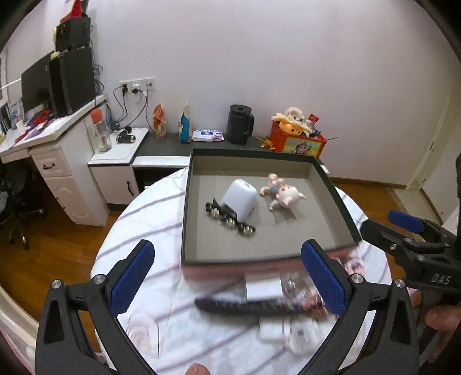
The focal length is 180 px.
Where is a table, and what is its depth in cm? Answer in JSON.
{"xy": [150, 219], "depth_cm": 27.9}
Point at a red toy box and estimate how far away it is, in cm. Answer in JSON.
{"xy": [298, 140], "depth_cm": 95.8}
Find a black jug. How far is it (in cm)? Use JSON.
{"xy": [239, 124], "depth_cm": 97.4}
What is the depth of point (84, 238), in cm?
89.4
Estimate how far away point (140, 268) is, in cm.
8.7
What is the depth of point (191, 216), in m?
0.288
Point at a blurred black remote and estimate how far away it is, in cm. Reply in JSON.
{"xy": [245, 307], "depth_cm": 17.4}
